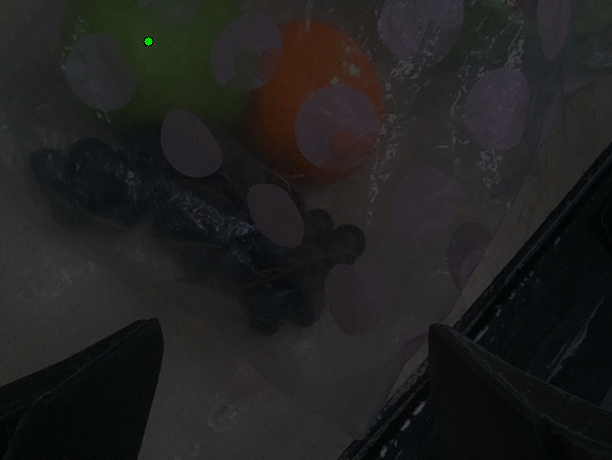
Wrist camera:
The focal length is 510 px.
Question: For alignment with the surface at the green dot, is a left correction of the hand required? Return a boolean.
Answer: True

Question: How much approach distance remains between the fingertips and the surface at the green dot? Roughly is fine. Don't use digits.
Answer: Nine centimetres.

